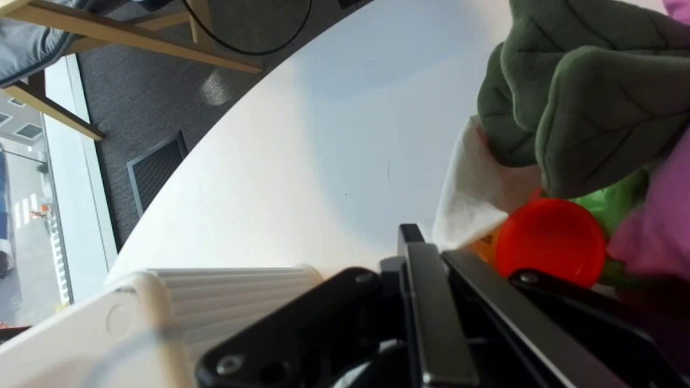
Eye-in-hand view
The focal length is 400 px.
Depth-wise, of point (428, 316) and point (119, 237), the nearer is point (428, 316).
Given point (278, 98) and point (223, 88), the farther one from the lens is point (223, 88).
The distance of point (223, 88) from point (421, 140) is about 1.227 m.
